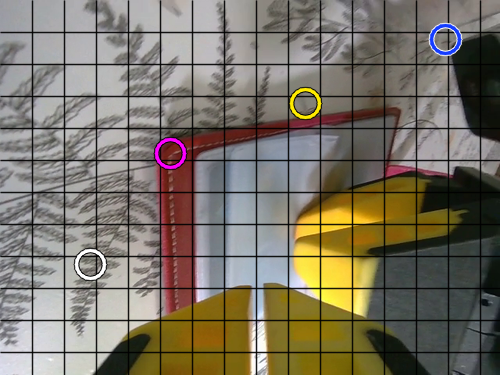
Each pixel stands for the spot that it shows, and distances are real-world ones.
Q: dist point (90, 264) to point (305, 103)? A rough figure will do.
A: 103 millimeters.
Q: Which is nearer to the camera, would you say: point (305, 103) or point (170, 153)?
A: Point (170, 153).
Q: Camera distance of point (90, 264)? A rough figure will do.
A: 92 millimeters.
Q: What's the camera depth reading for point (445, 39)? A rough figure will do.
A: 207 millimeters.
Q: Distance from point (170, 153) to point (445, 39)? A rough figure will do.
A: 215 millimeters.
